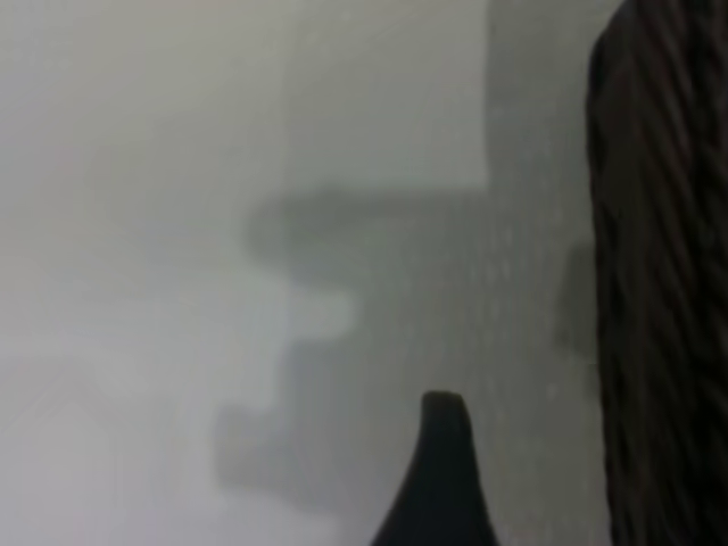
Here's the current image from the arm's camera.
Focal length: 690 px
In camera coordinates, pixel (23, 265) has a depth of 25cm.
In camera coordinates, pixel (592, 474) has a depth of 24cm.
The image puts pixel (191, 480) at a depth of 24cm.
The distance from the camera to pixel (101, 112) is 25cm.
